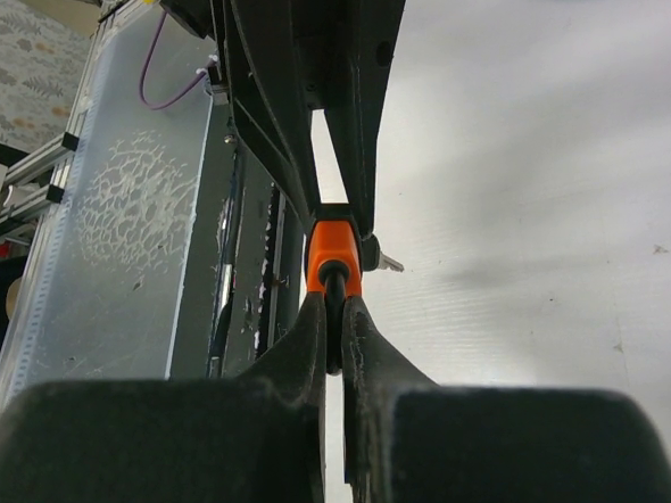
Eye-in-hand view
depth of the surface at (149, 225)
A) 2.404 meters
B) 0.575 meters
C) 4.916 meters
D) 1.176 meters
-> B
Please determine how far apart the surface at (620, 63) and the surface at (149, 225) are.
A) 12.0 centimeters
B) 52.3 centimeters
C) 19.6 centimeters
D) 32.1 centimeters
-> B
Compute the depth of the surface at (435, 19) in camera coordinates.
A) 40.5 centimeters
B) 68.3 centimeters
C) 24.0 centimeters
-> A
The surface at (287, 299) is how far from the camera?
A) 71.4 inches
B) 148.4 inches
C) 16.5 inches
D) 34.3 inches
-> C
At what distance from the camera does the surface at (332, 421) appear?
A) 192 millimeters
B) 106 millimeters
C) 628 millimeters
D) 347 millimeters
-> B
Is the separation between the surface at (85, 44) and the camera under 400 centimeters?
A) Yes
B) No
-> A
